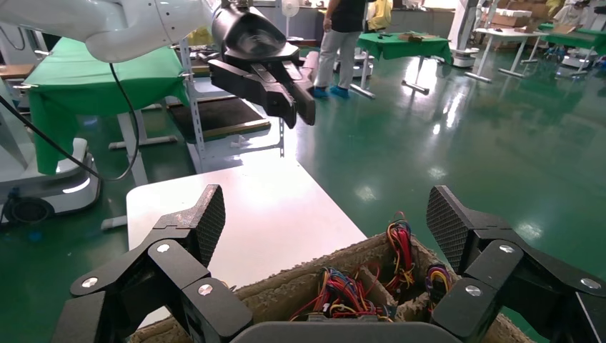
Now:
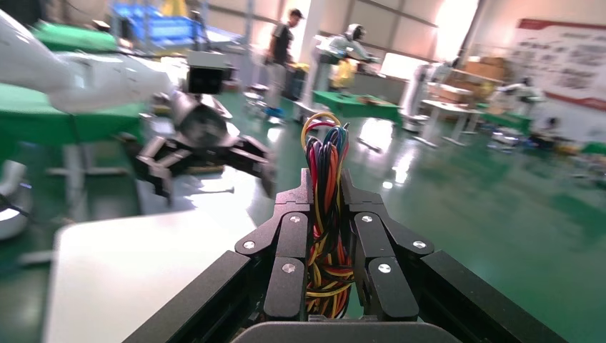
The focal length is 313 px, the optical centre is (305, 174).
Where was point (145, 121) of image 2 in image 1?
[187, 82]
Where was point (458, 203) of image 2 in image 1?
[520, 139]
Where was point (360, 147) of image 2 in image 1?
[405, 90]
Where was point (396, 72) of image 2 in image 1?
[439, 3]
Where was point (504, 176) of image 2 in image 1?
[574, 106]
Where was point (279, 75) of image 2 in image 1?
[312, 24]
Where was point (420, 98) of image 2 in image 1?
[470, 28]
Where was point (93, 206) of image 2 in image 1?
[153, 173]
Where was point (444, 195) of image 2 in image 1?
[502, 132]
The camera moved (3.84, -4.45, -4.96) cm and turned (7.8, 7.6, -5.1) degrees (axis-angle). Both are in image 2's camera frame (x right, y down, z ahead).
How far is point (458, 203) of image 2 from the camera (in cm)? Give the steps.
Same point in image 1: (520, 139)
Lens distortion: small
Without the rotation = (520, 139) rotated by (-7.8, -7.6, 5.1) degrees = (464, 199)
Shift in x = 464 - 458 = 6 px, too small to triangulate
Depth by eye ≈ 318.6 cm
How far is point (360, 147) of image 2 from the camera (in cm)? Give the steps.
Same point in image 1: (405, 90)
Lens distortion: small
Without the rotation = (405, 90) rotated by (-7.8, -7.6, 5.1) degrees = (364, 143)
Shift in x = 364 - 360 = 4 px, too small to triangulate
Depth by eye ≈ 418.7 cm
